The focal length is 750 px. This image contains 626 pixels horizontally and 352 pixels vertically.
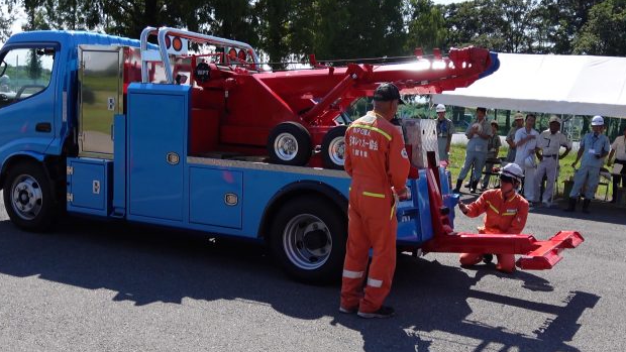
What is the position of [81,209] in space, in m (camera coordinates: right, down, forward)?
(-2.56, 0.38, 8.54)

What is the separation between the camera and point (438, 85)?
7.56 m

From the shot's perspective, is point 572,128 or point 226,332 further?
point 572,128

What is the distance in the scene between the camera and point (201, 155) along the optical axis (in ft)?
25.5

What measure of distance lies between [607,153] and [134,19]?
15.6m

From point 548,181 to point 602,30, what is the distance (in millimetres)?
39352

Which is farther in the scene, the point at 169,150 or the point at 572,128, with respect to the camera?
the point at 572,128

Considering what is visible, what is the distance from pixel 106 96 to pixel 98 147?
57 centimetres

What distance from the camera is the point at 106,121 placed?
8.46 metres

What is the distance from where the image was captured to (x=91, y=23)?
2447cm

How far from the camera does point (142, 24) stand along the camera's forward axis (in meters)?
23.7

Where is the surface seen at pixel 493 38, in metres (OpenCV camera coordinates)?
(14.72, -11.21, 60.43)

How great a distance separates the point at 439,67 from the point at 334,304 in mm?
2544

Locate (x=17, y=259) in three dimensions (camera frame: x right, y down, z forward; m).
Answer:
(-2.94, 0.85, 7.72)

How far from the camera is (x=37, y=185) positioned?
887 cm

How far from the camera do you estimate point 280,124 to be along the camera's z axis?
24.4ft

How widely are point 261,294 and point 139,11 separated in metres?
19.0

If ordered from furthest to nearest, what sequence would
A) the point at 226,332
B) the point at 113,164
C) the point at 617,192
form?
the point at 617,192 > the point at 113,164 > the point at 226,332

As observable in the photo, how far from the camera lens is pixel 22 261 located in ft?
25.1

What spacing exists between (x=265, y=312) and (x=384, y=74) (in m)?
2.76

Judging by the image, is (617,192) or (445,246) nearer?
(445,246)

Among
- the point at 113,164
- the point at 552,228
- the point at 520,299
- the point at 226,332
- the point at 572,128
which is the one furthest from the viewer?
the point at 572,128

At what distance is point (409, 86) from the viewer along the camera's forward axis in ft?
25.0
